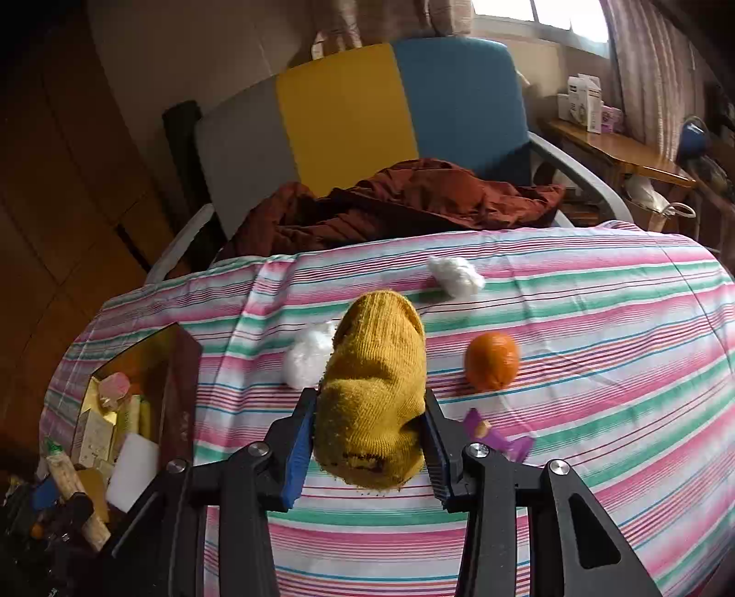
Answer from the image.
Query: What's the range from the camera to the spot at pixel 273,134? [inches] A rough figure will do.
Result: ~28 inches
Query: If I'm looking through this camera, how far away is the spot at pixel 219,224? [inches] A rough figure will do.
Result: ~36 inches
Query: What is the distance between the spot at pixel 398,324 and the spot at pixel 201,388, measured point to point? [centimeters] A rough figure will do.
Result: ~28 centimeters
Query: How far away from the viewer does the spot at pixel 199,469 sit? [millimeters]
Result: ~65 millimeters
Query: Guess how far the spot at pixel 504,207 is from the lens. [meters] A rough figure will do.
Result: ~0.41 meters
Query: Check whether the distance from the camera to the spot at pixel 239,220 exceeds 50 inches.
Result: No
